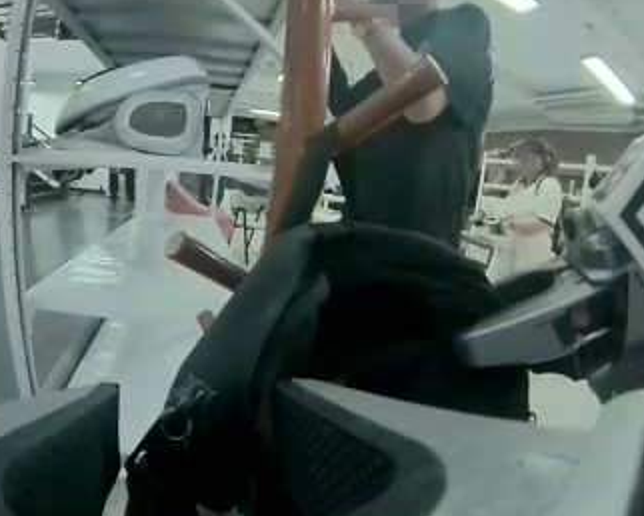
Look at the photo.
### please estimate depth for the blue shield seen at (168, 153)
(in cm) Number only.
not found

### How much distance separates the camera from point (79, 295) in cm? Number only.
59.0

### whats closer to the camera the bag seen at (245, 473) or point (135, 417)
bag seen at (245, 473)

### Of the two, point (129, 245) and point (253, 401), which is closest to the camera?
point (253, 401)

